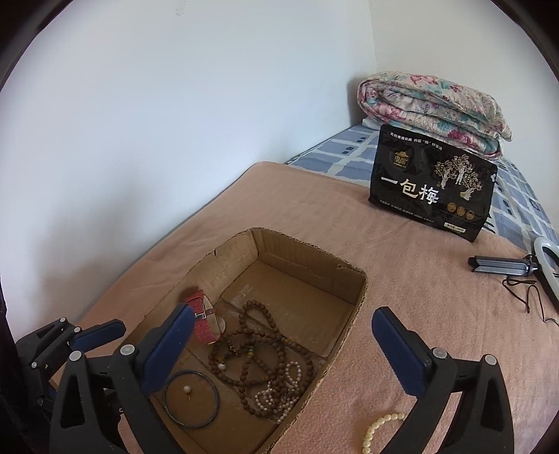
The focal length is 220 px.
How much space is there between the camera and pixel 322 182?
1.476 feet

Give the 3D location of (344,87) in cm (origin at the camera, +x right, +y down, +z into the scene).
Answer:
(27.7, -67.8, 73.2)

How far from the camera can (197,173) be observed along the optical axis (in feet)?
1.346

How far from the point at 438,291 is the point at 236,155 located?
1.594 ft

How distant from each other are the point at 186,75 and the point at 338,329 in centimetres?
48.5

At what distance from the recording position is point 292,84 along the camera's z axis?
50.6 centimetres

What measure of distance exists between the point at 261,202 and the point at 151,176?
22.4 cm

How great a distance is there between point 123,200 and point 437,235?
0.558 m

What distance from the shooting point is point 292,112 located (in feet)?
1.838

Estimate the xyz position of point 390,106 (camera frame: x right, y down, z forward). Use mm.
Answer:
(473, -591, 705)

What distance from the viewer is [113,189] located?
0.911 ft

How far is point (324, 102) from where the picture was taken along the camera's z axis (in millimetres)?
659

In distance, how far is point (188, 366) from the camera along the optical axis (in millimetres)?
200

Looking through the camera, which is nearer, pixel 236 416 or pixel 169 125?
pixel 236 416

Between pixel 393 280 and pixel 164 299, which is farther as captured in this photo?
pixel 393 280

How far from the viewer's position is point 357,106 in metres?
0.890

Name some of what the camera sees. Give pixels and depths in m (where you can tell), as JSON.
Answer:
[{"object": "box", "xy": [353, 314]}, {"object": "brown beads", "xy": [259, 353], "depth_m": 0.210}]

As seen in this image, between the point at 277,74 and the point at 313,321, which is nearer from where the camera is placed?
the point at 313,321
